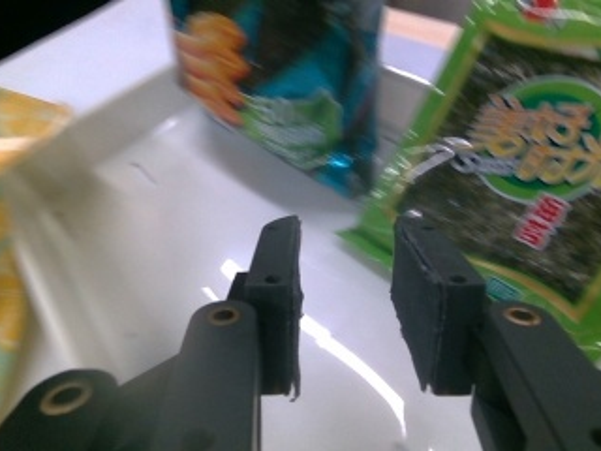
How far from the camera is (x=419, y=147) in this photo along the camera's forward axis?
0.178 metres

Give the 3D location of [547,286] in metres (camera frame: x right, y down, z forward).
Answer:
(0.087, 0.022, 0.141)

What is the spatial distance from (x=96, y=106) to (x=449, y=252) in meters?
0.258

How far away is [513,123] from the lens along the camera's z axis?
0.161m

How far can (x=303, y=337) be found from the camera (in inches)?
6.89

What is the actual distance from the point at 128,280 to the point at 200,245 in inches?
1.59

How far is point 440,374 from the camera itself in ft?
0.252

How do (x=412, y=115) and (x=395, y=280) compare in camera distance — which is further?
(x=412, y=115)

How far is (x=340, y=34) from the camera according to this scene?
163 millimetres

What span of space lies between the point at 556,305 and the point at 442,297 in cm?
9.3

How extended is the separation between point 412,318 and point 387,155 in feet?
0.498

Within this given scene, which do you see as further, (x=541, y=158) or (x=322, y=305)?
(x=322, y=305)

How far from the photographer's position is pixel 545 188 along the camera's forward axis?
0.150 metres

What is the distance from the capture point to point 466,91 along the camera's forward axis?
172 mm

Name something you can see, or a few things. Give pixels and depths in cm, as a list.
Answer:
- blue chip bag [290,76]: 16.8 cm
- green seaweed packet [551,160]: 15.1 cm

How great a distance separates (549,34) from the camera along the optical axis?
15.7 cm

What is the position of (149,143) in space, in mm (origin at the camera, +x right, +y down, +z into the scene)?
(-105, -57, 285)
